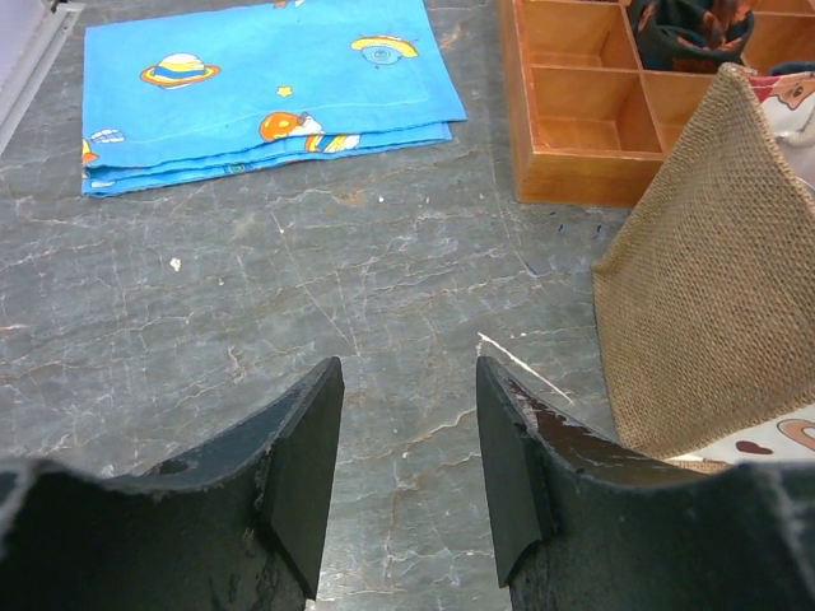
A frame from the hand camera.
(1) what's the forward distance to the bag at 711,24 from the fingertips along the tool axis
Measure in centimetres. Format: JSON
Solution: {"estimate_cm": 32.1}
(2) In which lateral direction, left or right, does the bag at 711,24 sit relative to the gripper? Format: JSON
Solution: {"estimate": "right"}
